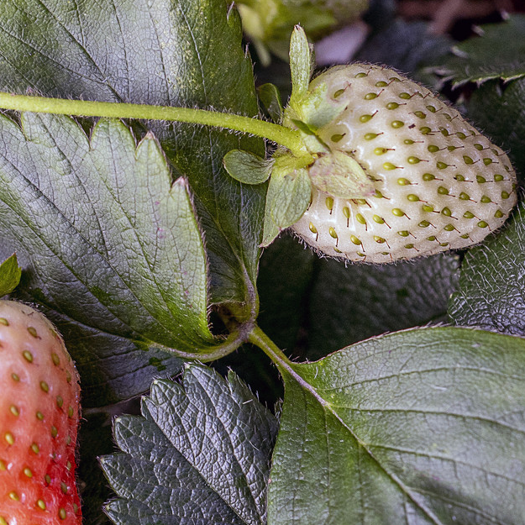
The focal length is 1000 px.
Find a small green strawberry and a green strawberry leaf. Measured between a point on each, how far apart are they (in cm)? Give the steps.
Small green strawberry: at (376, 166), depth ≈ 10.9 cm
Green strawberry leaf: at (54, 231), depth ≈ 11.6 cm
Difference in the image plane ≈ 3.6 cm
Depth difference = 11.6 - 10.9 = 0.7 cm
Total distance = sqrt(difference in the image plane^2 + depth difference^2) = sqrt(3.6^2 + 0.7^2) = 3.7 cm
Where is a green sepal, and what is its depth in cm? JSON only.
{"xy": [300, 66], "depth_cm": 11.0}
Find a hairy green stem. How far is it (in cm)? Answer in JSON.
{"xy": [87, 107], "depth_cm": 10.9}
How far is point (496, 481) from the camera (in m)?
0.101
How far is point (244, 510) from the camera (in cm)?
11.6
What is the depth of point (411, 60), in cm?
15.7
